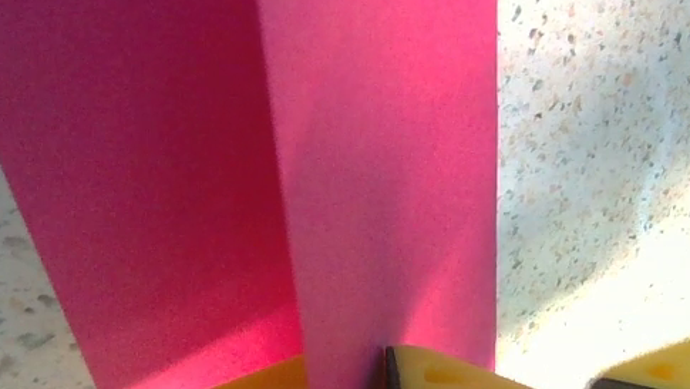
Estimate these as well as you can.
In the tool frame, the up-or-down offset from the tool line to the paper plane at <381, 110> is 0.041 m up.
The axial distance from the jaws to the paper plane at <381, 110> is 0.014 m.
